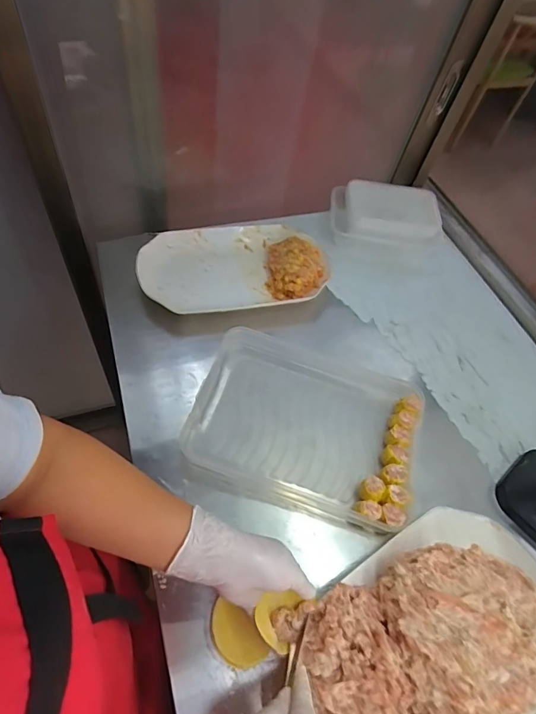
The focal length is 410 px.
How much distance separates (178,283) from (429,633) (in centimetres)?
57.3

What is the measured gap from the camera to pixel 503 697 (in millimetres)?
405

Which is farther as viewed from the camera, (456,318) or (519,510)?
(456,318)

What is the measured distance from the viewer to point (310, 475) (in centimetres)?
56.6

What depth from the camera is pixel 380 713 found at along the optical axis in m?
0.389

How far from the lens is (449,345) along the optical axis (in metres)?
0.732

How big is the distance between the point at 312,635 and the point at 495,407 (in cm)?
44.8

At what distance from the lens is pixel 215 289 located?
27.52 inches

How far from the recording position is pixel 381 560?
495mm

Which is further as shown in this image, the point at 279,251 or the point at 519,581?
the point at 279,251

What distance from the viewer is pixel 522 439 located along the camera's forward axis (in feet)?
2.118

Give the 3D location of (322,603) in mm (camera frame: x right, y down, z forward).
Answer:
(56, 261, 440)

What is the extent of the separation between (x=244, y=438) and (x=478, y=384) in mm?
395

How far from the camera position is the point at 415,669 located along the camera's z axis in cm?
40.4

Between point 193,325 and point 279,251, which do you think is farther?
point 279,251

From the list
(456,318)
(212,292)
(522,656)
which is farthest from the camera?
(456,318)

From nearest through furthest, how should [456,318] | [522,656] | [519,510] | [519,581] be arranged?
1. [522,656]
2. [519,581]
3. [519,510]
4. [456,318]

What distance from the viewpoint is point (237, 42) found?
71.6 centimetres

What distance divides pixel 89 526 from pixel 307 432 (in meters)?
0.337

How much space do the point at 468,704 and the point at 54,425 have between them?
447 millimetres

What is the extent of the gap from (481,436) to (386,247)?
371 millimetres

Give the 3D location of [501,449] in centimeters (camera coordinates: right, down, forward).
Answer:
(33.8, 13.5, 63.4)

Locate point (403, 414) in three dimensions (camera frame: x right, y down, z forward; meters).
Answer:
(0.188, 0.081, 0.602)
